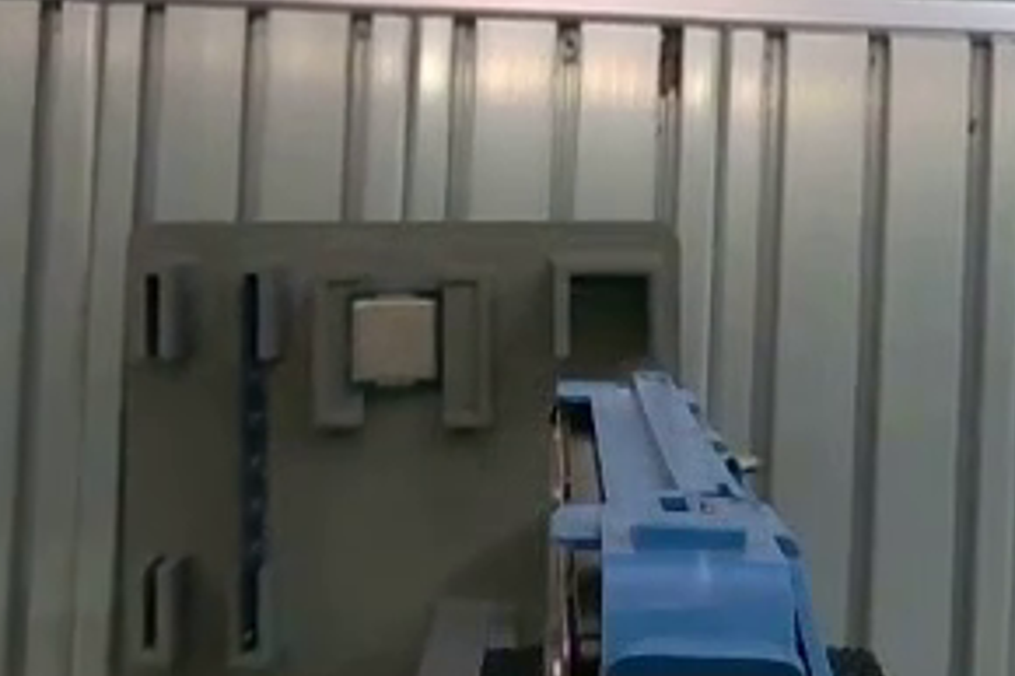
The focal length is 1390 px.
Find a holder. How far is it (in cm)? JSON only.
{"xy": [341, 548], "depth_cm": 51.6}
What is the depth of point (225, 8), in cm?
53.5
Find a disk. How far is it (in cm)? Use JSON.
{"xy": [680, 597], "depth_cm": 12.7}
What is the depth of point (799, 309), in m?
0.533
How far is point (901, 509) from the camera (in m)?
0.530
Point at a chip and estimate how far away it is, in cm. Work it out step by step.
Pixel: (390, 338)
Edge pixels: (393, 295), (393, 387)
Span in the image = 387 - 295 = 92 px
Actual span ~ 3.3 cm
Distance = focal length * actual span / span in the image = 1390 * 3.3 / 92 = 49.9 cm
